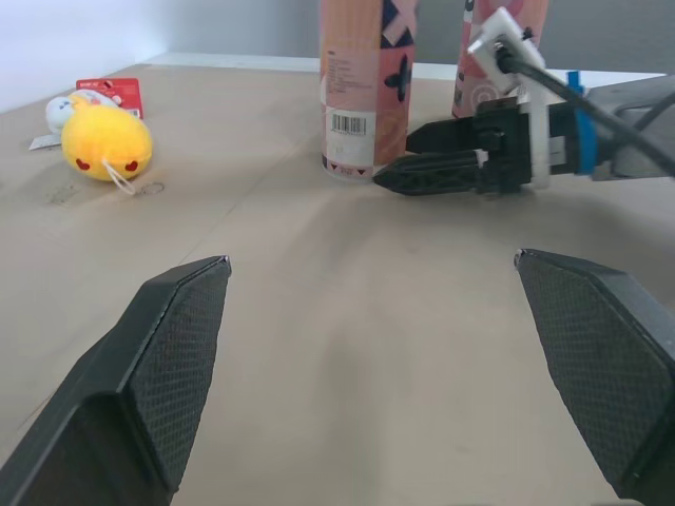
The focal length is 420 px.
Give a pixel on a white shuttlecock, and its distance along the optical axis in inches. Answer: I can't see the white shuttlecock here.
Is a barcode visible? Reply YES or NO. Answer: YES.
